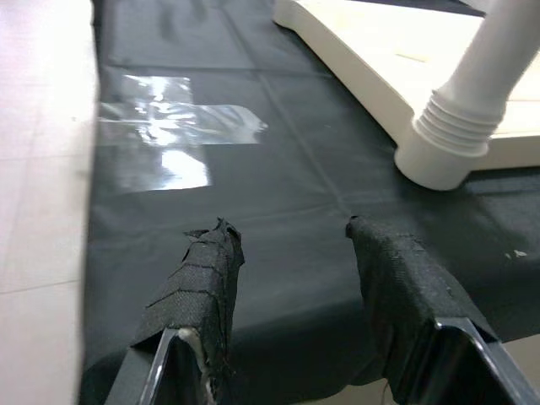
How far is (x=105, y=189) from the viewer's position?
0.179 metres

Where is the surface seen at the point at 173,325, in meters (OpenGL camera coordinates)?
(-0.018, -0.022, -0.061)

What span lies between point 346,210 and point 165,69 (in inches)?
8.00

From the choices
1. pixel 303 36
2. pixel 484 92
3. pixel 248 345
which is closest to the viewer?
pixel 248 345

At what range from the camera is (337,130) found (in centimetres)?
27.4

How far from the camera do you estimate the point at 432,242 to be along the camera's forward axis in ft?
0.632

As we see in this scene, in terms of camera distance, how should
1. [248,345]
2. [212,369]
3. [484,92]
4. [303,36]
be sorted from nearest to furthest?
[212,369] → [248,345] → [484,92] → [303,36]

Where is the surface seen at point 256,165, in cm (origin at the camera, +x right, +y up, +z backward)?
(-1.1, 2.4, -21.9)

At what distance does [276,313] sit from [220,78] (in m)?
0.228

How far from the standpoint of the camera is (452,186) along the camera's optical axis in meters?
0.234

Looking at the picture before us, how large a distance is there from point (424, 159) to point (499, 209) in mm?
63

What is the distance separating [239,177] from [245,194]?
0.015 meters

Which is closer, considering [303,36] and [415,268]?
[415,268]

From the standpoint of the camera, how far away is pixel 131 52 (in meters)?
0.305

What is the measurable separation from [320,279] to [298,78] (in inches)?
9.17

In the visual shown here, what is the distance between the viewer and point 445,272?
0.234ft

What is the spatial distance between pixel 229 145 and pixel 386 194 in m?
0.108

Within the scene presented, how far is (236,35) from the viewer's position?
15.32 inches

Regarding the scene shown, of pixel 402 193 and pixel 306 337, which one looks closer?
pixel 306 337

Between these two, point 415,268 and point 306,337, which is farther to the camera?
point 306,337

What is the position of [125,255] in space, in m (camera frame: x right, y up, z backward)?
(-0.067, -0.023, -0.152)

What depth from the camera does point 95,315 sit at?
0.131 metres

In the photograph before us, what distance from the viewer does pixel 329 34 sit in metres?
0.355
